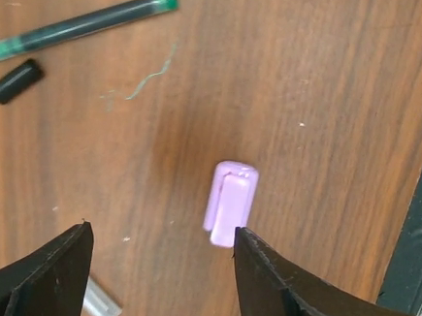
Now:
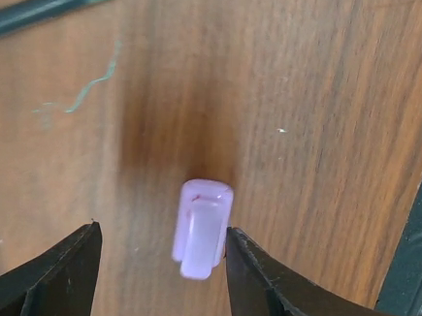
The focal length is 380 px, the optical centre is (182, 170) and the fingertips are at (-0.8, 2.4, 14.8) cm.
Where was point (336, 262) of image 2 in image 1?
[345, 245]
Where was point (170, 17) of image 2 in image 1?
[216, 27]
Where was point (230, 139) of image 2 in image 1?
[258, 129]
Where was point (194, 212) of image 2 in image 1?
[225, 188]
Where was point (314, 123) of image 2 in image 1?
[329, 119]
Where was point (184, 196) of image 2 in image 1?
[218, 173]
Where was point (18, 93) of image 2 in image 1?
[90, 82]
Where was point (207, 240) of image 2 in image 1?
[235, 213]
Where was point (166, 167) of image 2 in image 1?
[203, 150]
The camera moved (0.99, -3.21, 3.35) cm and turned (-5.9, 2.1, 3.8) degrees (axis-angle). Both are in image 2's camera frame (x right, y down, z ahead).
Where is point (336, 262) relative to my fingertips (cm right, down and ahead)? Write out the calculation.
Match in image 1: (345, 245)
Lens distortion: small
Corrected for the turn = (345, 245) rotated by (5.9, -2.1, -3.8) degrees = (330, 194)
Shift in y = 194 − 262 = -68 px
Pixels from centre = 194 − 170 = 24 px
Depth = (focal length × move down − pixels from centre × move ahead) / shift = (380 × (-3.21) − 24 × 3.35) / (-68) = (-1219.8 − 80.4) / (-68) = -1300.2 / (-68) = 19.1 cm
Right of the camera = (x − centre x) × depth / focal length = (336 − 182) × 19.1 / 380 = 7.7 cm
Down from the camera = (y − centre y) × depth / focal length = (262 − 170) × 19.1 / 380 = 4.6 cm
From the fingertips = (right, down, depth) − fingertips = (7.7, 4.6, 19.1) − (-0.8, 2.4, 14.8) = (8.5, 2.2, 4.3) cm
Would the fingertips close on that exact spot? no
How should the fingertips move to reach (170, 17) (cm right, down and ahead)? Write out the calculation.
Match in image 1: (216, 27)
Lens distortion: small
Corrected for the turn = (216, 27) rotated by (5.9, -2.1, -3.8) degrees = (192, -21)
Shift in y = -21 − 17 = -38 px
Pixels from centre = -21 − 170 = -191 px
Depth = (focal length × move down − pixels from centre × move ahead) / shift = (380 × (-3.21) − (-191) × 3.35) / (-38) = (-1219.8 − (-639.85)) / (-38) = -579.95 / (-38) = 15.3 cm
Right of the camera = (x − centre x) × depth / focal length = (170 − 182) × 15.3 / 380 = -0.5 cm
Down from the camera = (y − centre y) × depth / focal length = (17 − 170) × 15.3 / 380 = -6.2 cm
From the fingertips = (right, down, depth) − fingertips = (-0.5, -6.2, 15.3) − (-0.8, 2.4, 14.8) = (0.3, -8.6, 0.5) cm
Would the fingertips close on that exact spot? no
